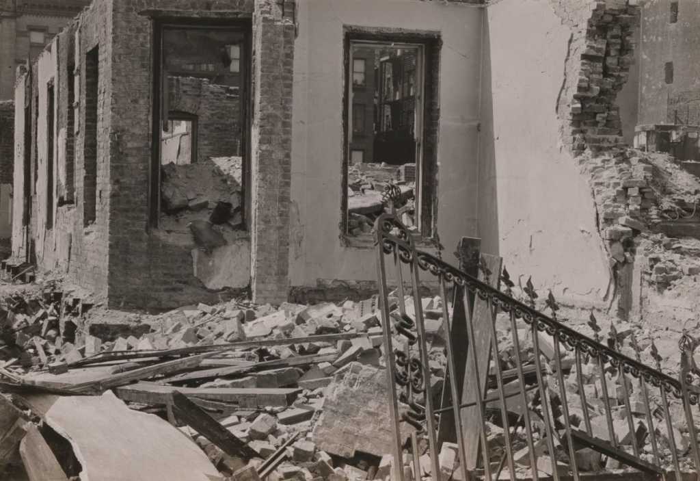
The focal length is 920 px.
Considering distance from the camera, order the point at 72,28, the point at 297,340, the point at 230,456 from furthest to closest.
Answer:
1. the point at 72,28
2. the point at 297,340
3. the point at 230,456

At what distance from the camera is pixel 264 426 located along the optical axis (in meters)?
5.61

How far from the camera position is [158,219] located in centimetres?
1102

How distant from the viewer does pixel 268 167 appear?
10320 millimetres

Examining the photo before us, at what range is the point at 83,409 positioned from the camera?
16.3 ft

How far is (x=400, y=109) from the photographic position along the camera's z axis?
3578 cm

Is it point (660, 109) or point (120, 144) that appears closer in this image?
point (120, 144)

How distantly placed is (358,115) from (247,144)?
2644cm

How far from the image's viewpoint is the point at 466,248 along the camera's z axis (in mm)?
4895

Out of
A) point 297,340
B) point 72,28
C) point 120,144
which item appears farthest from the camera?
point 72,28

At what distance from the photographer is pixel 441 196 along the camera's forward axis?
37.6 feet

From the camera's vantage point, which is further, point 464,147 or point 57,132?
point 57,132

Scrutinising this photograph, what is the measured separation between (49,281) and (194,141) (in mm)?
4299

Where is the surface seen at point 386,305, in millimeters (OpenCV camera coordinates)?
(171, 303, 4316)

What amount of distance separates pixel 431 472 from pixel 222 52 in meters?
14.5

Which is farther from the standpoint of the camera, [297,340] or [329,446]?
[297,340]

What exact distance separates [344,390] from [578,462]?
54.6 inches

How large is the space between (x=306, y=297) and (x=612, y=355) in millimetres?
6452

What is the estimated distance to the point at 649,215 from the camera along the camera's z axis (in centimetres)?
933

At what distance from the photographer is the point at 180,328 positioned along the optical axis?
31.0 ft

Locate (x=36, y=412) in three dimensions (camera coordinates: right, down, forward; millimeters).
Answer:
(-1638, 897, 4828)

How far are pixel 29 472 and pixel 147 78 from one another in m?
7.36

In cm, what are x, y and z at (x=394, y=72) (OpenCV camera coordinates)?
(178, -667, 3681)
